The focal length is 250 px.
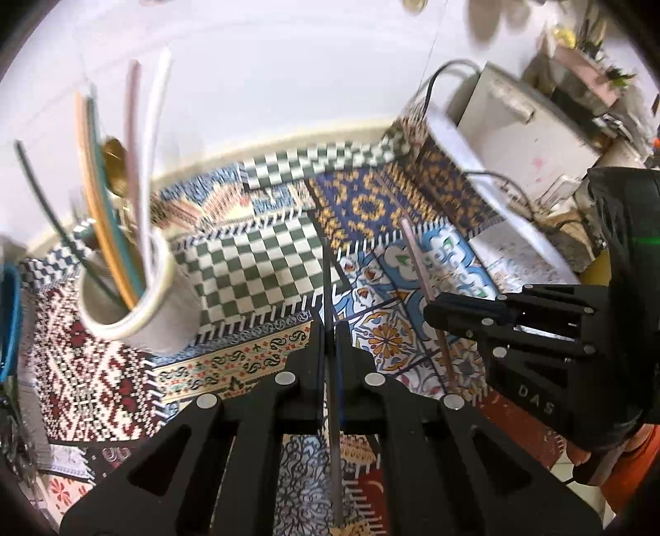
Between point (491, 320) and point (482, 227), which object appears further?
point (482, 227)

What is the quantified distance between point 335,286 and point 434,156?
192mm

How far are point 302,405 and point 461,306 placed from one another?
4.63 inches

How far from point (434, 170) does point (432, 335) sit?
20.2 cm

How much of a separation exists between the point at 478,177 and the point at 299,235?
0.891ft

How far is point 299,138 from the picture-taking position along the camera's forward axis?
30.3 cm

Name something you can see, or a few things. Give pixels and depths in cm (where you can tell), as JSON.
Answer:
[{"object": "black cable", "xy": [430, 87]}, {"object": "patchwork patterned cloth", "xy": [264, 268], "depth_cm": 24.1}, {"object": "white cup", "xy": [165, 305], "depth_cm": 13.9}, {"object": "thin dark stick", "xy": [326, 280]}]

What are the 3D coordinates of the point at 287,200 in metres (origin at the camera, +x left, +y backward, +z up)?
(0.051, -0.291, 0.078)

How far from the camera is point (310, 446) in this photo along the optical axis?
16.8 cm

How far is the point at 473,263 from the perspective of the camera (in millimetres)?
279

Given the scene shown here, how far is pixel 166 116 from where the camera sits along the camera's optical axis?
7.71 inches

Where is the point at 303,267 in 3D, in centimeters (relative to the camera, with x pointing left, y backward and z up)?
(2.6, -24.7, -0.2)

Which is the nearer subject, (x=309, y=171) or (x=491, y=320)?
(x=491, y=320)

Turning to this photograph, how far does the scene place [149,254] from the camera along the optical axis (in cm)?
14.8

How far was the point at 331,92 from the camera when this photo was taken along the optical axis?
0.887ft

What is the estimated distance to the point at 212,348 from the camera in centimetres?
19.7

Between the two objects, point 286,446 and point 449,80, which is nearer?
point 286,446

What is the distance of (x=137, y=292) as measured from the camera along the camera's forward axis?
6.17 inches
